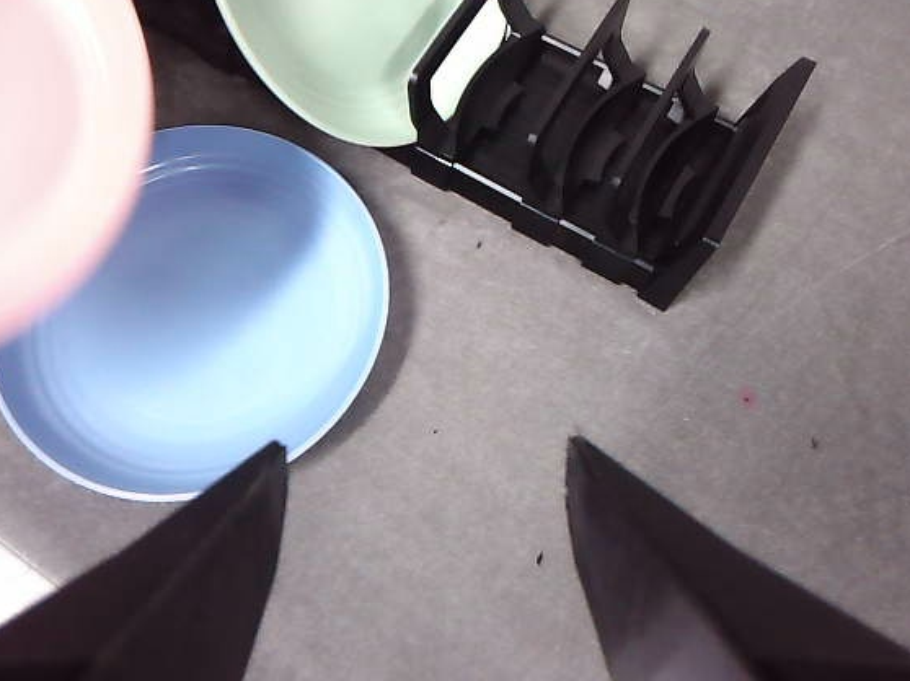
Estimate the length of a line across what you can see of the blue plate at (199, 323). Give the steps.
Real size ~ 19.6 cm
Edges: (86, 487), (332, 169)
Size in the image = sqrt((332 - 86)**2 + (487 - 169)**2) = 402 px
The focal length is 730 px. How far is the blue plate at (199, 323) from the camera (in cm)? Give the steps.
Distance = focal length * real size / size in the image = 730 * 19.6 / 402 = 35.6 cm
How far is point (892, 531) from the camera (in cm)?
34.9
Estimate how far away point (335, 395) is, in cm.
35.9
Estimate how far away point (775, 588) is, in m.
0.076
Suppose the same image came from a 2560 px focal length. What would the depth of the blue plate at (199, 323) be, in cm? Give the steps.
Distance = focal length * real size / size in the image = 2560 * 19.6 / 402 = 124.8 cm
